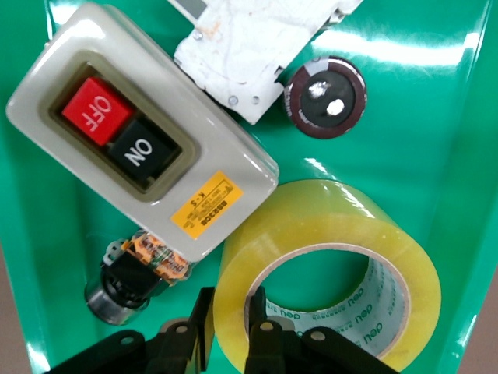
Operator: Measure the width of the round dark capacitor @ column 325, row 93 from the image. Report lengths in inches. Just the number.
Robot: 1.2
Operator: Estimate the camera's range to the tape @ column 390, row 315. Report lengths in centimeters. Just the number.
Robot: 15.9
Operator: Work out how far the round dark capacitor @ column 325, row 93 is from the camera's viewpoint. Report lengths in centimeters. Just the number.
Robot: 11.1
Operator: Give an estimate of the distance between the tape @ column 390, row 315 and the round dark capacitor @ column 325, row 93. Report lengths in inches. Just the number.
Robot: 4.8
